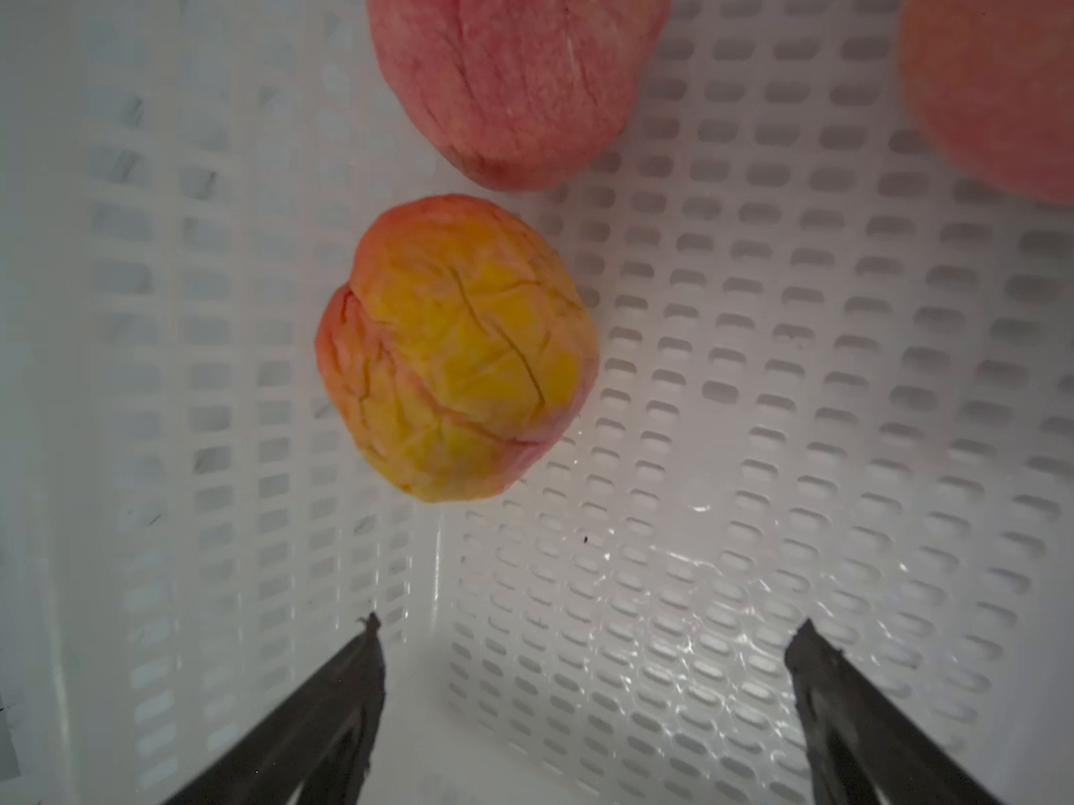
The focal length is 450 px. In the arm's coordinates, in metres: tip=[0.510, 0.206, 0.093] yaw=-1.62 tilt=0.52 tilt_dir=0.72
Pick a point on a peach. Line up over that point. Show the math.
Peach: pixel (456, 339)
Spot straight below the gripper: (659, 545)
Error right in the image ≈ -0.030 m
Error up in the image ≈ 0.063 m
Image right, in the arm's axes = (cos(yaw), sin(yaw)) = (cos(-1.62), sin(-1.62)) = (-0.049, -0.999)
Image up, in the arm's axes = (-sin(yaw), cos(yaw)) = (0.999, -0.049)
Move = error right * image right + error up * image up = -0.030 * (-0.049, -0.999) + 0.063 * (0.999, -0.049) = (0.064, 0.027) m
Goal = tip + move = (0.510, 0.206) + (0.064, 0.027) = (0.574, 0.233) m
Length of the move = sqrt(0.064^2 + 0.027^2) = 0.069 m
Already lined up (within 0.02 m)? 0.069 >= 0.02, so no
